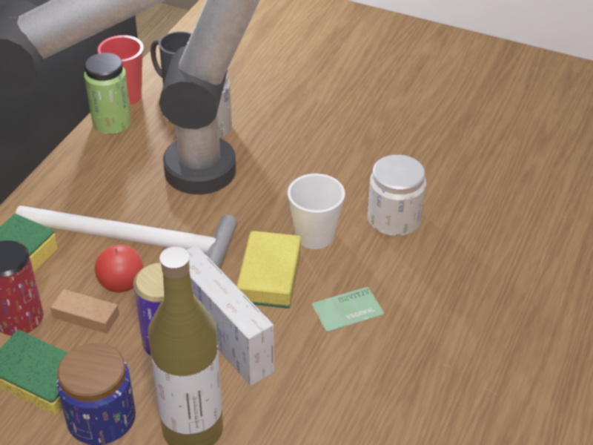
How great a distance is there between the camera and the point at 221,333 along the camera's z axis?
1337 millimetres

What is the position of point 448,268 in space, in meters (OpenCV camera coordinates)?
(0.218, 0.066, 1.485)

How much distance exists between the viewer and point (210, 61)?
1443 millimetres

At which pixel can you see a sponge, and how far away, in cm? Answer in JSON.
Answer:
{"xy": [270, 268], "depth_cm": 143.7}

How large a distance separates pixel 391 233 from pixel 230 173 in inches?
10.57

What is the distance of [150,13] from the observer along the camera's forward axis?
123.67 inches

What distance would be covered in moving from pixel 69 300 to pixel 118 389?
0.761 feet

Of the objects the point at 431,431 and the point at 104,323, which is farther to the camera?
the point at 104,323

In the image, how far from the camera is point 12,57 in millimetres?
1388

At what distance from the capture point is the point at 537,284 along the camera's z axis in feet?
4.805

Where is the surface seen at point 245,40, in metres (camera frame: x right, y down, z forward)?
(-0.093, -0.332, 1.897)

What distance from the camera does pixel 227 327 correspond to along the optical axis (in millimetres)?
1310

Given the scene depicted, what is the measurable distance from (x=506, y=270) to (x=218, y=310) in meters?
0.437

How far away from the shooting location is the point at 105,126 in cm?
167.9

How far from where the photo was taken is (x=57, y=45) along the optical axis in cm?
139.9

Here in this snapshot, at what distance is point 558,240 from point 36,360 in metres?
0.759

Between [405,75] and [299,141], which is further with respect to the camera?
[405,75]

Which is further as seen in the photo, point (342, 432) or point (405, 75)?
point (405, 75)
